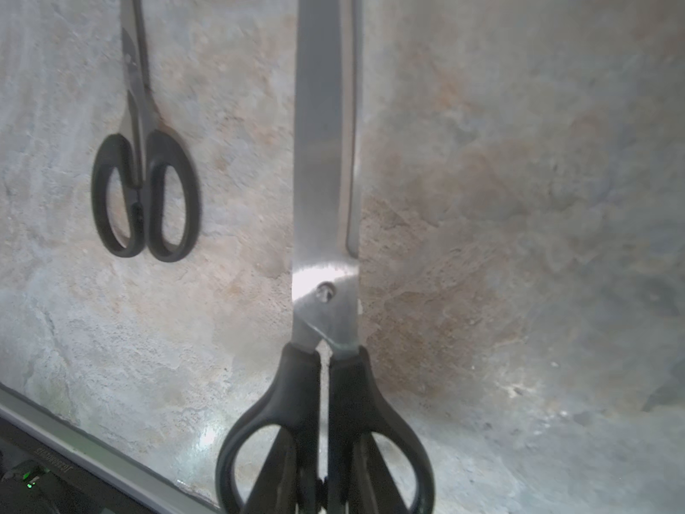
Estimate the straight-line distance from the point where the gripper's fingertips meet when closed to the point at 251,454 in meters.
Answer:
0.074

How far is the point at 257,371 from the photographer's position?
13.3cm

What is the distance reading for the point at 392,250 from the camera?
107 millimetres

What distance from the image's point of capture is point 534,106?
89mm

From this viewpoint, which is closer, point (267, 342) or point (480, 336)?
point (480, 336)

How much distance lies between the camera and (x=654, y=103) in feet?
0.270

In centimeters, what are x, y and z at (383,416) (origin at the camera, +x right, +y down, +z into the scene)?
(1.2, 4.4, 8.5)

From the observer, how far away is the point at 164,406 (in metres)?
0.155

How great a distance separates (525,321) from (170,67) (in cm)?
16.6

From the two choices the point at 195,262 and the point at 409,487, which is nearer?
the point at 409,487

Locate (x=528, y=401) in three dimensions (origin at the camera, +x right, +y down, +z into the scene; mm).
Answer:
(64, 46, 102)

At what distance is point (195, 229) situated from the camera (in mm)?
129

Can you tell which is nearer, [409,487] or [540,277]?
[409,487]

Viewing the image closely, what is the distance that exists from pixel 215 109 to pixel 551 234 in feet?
0.425

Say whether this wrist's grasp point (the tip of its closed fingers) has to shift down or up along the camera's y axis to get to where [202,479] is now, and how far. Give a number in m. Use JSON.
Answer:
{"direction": "down", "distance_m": 0.065}

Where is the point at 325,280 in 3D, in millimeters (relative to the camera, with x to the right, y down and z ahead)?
(-5, 7, 86)

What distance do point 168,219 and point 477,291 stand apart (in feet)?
0.448

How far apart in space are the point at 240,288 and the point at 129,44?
0.369ft

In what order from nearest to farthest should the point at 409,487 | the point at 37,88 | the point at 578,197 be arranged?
1. the point at 409,487
2. the point at 578,197
3. the point at 37,88

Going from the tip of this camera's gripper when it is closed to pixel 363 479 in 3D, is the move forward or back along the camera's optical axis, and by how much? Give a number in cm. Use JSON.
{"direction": "back", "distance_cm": 2.7}

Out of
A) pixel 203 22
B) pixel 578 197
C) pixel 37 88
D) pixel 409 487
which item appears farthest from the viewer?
pixel 37 88

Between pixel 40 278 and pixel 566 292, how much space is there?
272mm

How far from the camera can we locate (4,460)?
0.641 feet

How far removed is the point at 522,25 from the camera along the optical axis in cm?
8.7

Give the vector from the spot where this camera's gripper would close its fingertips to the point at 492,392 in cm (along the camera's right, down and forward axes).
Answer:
(5.8, -0.9, 1.1)

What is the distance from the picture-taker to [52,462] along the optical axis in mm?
180

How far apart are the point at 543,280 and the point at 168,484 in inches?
8.72
